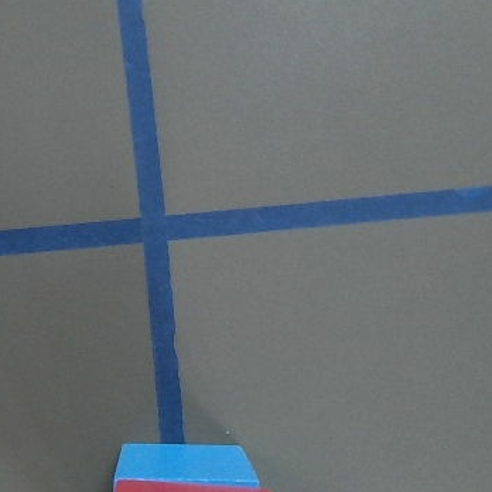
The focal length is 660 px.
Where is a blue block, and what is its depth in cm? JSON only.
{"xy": [212, 464], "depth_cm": 23.6}
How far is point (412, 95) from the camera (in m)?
0.258
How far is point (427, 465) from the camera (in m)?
0.263
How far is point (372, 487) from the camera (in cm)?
26.3
